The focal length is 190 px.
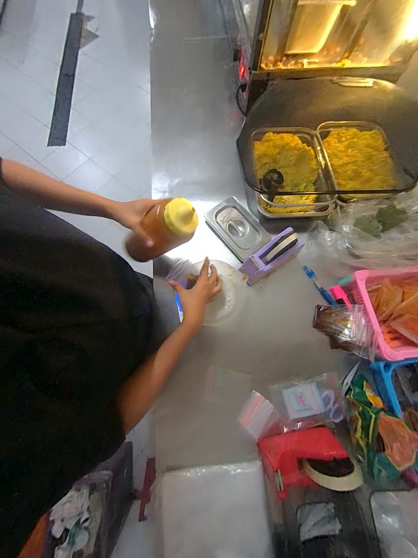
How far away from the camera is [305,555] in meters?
0.368

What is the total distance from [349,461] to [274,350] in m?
0.221

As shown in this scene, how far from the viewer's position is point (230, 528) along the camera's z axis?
15.90 inches

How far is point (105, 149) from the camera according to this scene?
6.085ft

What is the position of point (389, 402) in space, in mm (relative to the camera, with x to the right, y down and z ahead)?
(368, 251, 381)

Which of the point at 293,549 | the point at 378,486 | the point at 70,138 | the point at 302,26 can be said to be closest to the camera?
the point at 378,486

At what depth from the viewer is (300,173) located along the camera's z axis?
0.542 metres

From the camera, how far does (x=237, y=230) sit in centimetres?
52.6

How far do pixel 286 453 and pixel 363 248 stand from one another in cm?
46.0

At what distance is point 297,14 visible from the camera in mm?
449

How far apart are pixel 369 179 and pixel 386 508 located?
71.5 centimetres

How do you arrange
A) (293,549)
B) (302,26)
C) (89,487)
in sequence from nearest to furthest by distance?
(293,549) → (302,26) → (89,487)

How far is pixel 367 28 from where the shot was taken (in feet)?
1.684

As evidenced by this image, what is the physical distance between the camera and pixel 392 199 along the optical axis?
458 millimetres

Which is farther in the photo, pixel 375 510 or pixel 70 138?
pixel 70 138

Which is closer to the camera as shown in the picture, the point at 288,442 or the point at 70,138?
the point at 288,442

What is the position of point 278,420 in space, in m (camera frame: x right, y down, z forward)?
(0.151, 0.306, 0.403)

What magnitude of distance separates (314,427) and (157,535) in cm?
62.8

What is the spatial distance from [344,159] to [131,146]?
2014 millimetres

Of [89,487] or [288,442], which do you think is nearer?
[288,442]

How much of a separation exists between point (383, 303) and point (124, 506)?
1.098 metres

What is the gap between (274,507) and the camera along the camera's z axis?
0.446 m

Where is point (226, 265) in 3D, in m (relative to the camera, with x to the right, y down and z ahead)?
(0.043, -0.033, 0.454)
